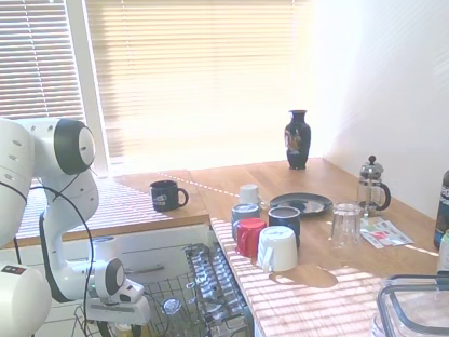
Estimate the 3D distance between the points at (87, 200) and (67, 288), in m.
0.25
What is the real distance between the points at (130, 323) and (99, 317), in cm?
9.3
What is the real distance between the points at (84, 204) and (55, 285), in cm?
24.1
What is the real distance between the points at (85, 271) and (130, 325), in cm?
25.0
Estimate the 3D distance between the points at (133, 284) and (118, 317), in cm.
10.5
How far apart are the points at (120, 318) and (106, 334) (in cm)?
9.3
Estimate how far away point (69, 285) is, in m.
1.01
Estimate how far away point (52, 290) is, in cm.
101.2
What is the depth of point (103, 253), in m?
1.07
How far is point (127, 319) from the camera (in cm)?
117.7
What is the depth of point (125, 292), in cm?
113.4
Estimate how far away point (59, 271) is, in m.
1.01
